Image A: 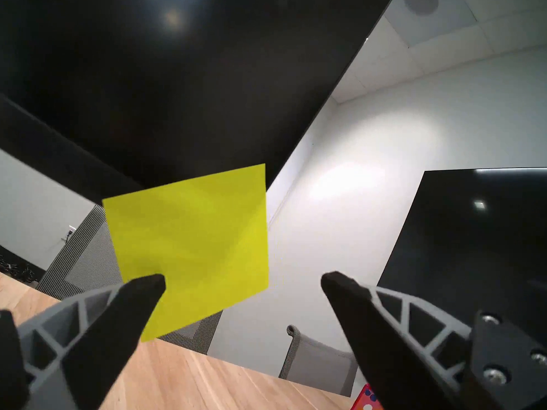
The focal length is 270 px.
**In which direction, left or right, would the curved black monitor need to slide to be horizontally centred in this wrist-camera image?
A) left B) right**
B

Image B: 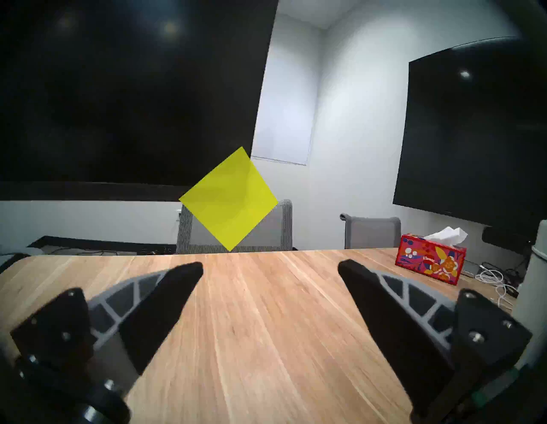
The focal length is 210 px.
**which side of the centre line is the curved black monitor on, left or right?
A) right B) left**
A

